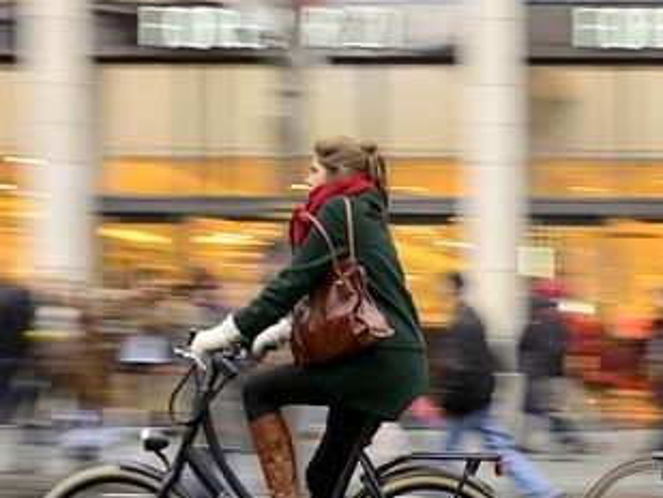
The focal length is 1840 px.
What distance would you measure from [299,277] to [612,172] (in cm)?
1492

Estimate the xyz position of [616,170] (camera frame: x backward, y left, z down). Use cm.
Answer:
(-2071, -323, -89)

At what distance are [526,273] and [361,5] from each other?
354cm

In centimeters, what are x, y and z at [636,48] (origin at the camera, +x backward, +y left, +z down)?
(-2044, -341, -225)

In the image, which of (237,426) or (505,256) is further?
(505,256)

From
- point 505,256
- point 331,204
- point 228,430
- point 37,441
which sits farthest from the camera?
point 505,256

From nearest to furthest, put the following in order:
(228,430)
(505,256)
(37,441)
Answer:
(228,430) < (37,441) < (505,256)

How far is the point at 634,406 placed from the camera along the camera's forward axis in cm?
1908

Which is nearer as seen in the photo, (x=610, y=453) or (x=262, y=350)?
(x=262, y=350)

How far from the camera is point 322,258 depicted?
624 centimetres

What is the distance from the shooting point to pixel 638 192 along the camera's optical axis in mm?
20692

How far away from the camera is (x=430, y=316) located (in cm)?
1962

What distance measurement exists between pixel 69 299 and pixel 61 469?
7.35 ft

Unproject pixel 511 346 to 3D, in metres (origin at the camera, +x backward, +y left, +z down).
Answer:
(-19.85, -1.95, 1.06)

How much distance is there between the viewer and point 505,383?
18.4m

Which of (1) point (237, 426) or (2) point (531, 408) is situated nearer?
(1) point (237, 426)

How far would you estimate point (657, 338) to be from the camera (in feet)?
54.5

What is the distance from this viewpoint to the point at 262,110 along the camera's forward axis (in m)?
20.9

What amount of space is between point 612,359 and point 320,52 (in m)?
4.68

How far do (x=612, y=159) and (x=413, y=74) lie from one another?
2.47 m

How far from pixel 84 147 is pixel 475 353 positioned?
10428mm

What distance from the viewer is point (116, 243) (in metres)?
20.8

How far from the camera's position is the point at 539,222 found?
20.6 metres
